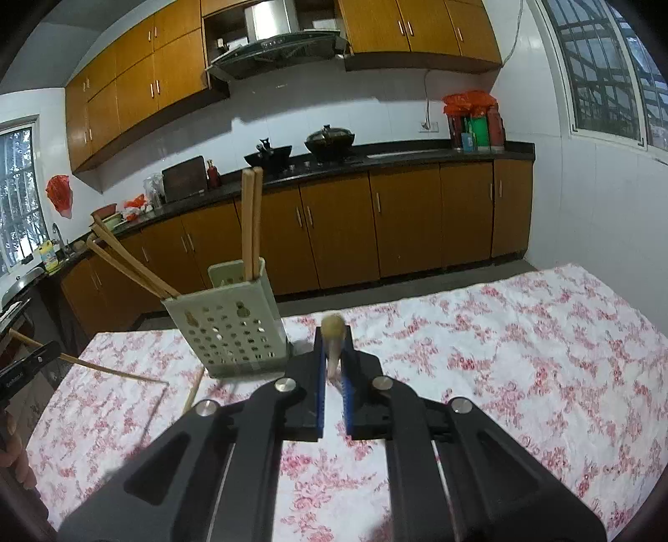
**If I drew a straight line from the surface at x=296, y=330 to the surface at x=518, y=97, how long would it be?**
2.01 m

**Less than 0.9 m between the lens and the surface at x=515, y=109?**
no

**At what distance from the camera does the surface at x=518, y=97 appear?**
1.11 m

**What is the Euclidean distance between the surface at x=299, y=244 and the surface at x=444, y=234?**
0.89 m

**What's the depth of the surface at x=444, y=234 in this frame?**
1.47 m

**i need the depth for the surface at x=299, y=244**
1.48 m

